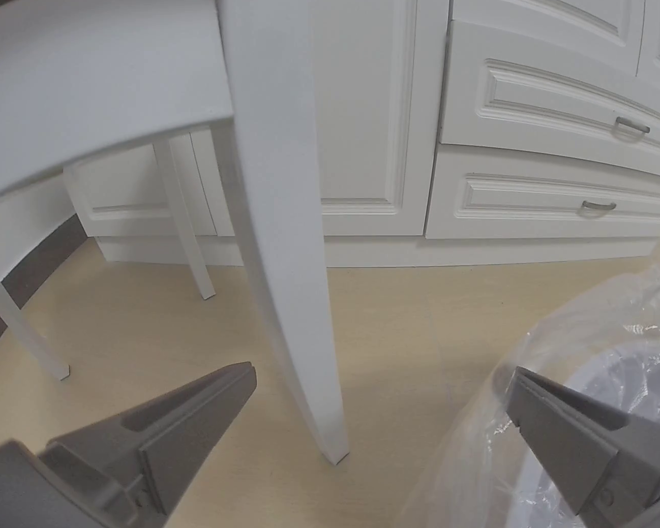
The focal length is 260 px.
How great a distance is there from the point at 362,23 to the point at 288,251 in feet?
1.20

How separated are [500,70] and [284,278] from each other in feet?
1.36

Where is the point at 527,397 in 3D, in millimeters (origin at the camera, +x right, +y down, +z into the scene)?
(60, 44, 64)

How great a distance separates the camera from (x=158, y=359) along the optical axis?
397mm

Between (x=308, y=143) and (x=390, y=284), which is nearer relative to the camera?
(x=308, y=143)

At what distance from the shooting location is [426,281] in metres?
0.50

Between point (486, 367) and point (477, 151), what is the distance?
0.34 metres

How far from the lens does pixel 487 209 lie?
0.42m

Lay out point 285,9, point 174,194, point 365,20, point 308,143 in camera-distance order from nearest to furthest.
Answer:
point 285,9 < point 308,143 < point 365,20 < point 174,194

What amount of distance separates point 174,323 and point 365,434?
0.38 metres

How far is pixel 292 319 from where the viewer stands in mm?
104

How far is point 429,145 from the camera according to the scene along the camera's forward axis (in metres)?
0.36

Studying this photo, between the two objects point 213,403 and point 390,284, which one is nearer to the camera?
point 213,403

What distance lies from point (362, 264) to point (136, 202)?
19.33 inches

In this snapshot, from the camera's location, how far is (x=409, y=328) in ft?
1.38

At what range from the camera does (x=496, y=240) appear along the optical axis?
0.47m

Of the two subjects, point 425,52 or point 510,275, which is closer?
point 425,52

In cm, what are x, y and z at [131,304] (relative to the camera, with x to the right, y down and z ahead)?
(-42.1, 9.1, 49.6)

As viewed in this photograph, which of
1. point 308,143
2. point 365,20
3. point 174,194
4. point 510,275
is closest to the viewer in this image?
point 308,143

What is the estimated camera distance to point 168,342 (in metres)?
0.42

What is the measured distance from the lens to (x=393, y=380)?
0.35 m

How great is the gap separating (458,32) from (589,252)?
60.8cm

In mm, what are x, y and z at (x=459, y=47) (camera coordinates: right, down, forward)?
(168, -295, 257)
